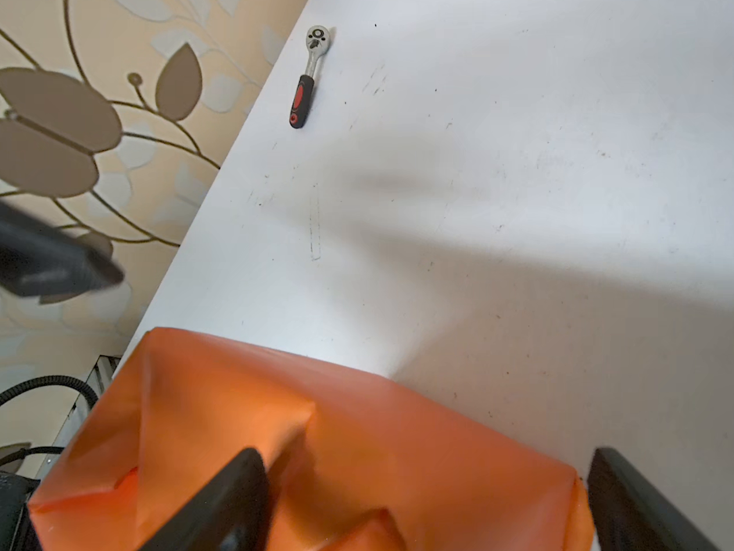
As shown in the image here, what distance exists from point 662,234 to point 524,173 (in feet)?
0.292

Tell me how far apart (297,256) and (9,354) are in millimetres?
494

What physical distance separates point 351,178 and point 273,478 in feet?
0.989

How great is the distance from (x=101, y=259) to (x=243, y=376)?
0.061 m

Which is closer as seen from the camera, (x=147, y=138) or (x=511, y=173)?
(x=511, y=173)

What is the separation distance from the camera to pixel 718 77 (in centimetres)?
16.6

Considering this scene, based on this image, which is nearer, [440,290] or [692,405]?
[692,405]

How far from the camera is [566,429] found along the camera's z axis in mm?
174

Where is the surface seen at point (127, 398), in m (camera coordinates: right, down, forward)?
(-0.085, 0.041, 0.162)

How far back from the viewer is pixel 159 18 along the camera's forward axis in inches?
24.01

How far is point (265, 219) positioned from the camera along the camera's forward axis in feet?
1.530

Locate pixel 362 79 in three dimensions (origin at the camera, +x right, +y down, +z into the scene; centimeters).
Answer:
(-0.2, -20.4, 42.5)

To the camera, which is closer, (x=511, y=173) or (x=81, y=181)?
(x=511, y=173)

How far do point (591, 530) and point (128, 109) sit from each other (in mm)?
719

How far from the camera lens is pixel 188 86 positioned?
65.4cm

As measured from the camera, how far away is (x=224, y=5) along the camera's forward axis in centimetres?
65.0

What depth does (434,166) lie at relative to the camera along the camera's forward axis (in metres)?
0.296

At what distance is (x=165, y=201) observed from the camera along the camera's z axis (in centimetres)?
68.1

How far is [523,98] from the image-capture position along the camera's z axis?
0.253 m

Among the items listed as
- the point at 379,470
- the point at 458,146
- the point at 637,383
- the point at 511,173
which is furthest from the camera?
the point at 458,146

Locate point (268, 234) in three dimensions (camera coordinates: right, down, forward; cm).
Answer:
(-10.4, -4.4, 45.0)

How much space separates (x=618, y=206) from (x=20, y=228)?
0.240m

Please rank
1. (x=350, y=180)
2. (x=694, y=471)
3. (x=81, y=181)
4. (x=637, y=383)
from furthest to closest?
1. (x=81, y=181)
2. (x=350, y=180)
3. (x=637, y=383)
4. (x=694, y=471)
